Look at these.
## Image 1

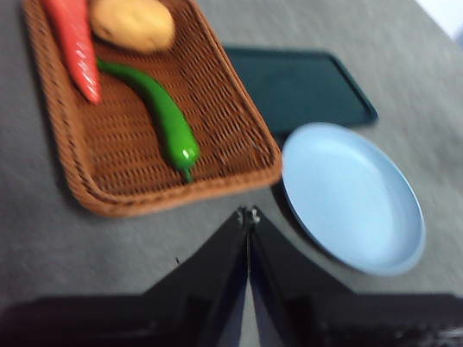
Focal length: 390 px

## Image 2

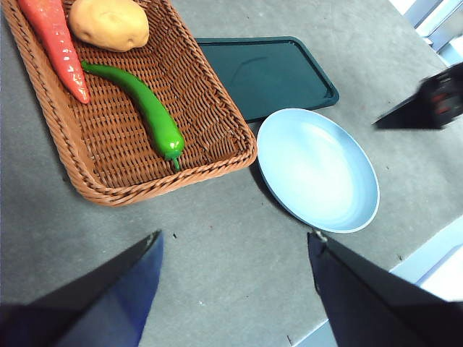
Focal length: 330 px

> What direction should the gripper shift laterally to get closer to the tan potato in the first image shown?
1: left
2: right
1
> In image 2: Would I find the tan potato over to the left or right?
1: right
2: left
2
